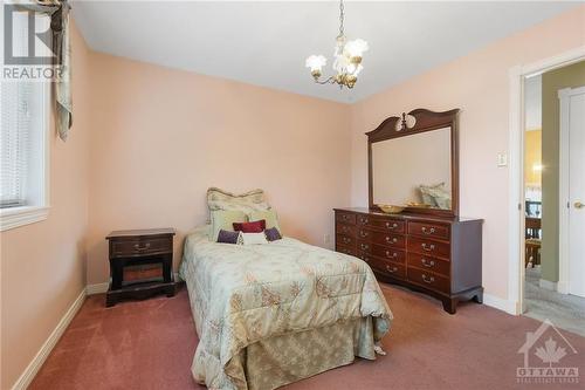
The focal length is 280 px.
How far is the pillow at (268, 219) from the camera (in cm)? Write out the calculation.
Edges: (248, 219), (278, 219)
True size: about 35.0 cm
Apparent size = 278 - 248 = 30 px
Depth = focal length * true size / apparent size = 280 * 35.0 / 30 = 326.7 cm
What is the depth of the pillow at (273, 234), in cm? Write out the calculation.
Edges: (265, 238), (281, 234)
True size: about 16.8 cm
Apparent size = sqrt((281 - 265)^2 + (238 - 234)^2) = 16 px
Depth = focal length * true size / apparent size = 280 * 16.8 / 16 = 294.0 cm
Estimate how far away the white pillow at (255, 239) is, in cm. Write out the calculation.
Edges: (240, 239), (267, 239)
True size: about 27.3 cm
Apparent size = 267 - 240 = 27 px
Depth = focal length * true size / apparent size = 280 * 27.3 / 27 = 283.1 cm
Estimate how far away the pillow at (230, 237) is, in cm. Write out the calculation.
Edges: (217, 235), (240, 239)
True size: about 23.2 cm
Apparent size = sqrt((240 - 217)^2 + (239 - 235)^2) = 23 px
Depth = focal length * true size / apparent size = 280 * 23.2 / 23 = 282.4 cm
